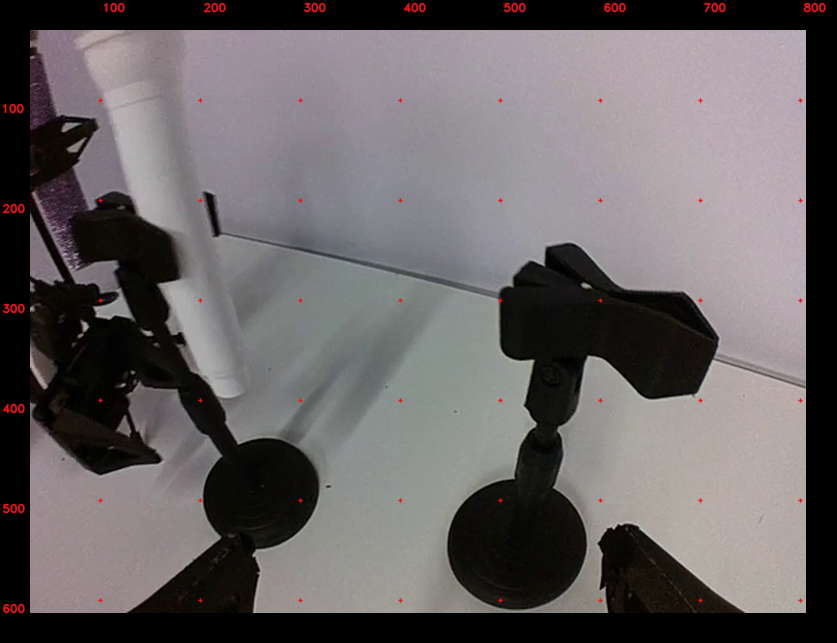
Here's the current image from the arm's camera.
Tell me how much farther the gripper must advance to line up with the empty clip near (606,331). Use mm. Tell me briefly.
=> Something like 68 mm.
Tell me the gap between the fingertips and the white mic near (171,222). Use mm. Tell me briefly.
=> It measures 170 mm.
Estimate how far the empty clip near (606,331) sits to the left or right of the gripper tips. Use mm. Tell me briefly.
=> 62 mm to the right.
